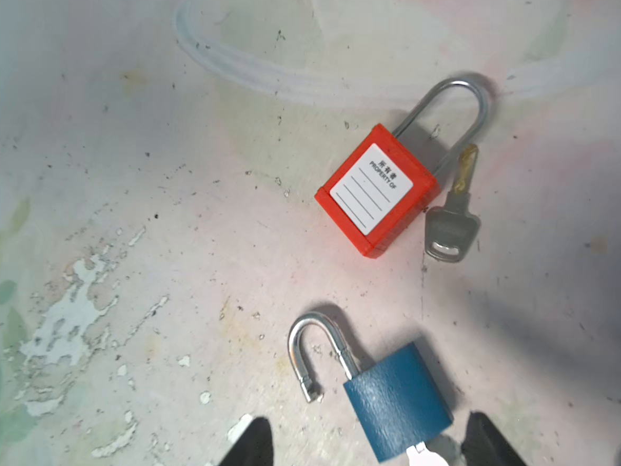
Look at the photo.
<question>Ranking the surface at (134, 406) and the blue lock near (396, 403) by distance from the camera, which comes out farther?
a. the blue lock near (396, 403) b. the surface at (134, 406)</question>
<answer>b. the surface at (134, 406)</answer>
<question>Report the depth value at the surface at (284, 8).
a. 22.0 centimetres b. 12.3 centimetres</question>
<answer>a. 22.0 centimetres</answer>
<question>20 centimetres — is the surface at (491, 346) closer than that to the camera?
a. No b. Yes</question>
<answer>b. Yes</answer>
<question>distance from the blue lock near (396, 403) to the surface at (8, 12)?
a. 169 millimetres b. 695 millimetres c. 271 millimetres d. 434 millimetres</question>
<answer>d. 434 millimetres</answer>
